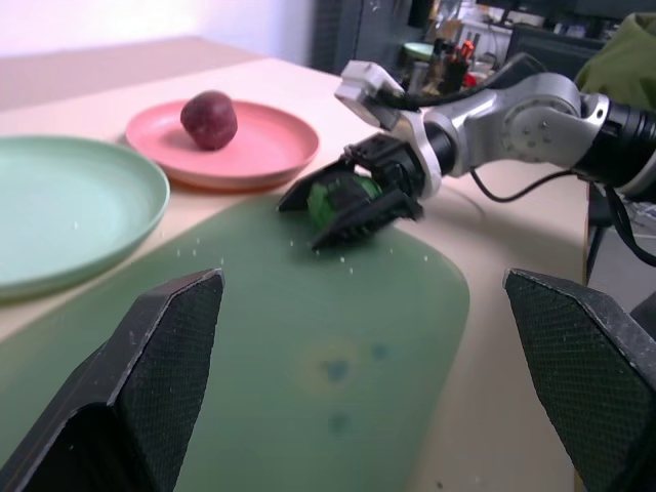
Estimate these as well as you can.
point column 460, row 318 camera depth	27.3 cm.
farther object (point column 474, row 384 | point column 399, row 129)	Point column 399, row 129.
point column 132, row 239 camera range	25.9 cm.
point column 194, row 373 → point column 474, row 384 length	19.4 cm.
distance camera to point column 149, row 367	6.4 cm.
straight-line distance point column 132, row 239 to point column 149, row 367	21.9 cm.
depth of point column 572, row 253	36.4 cm.
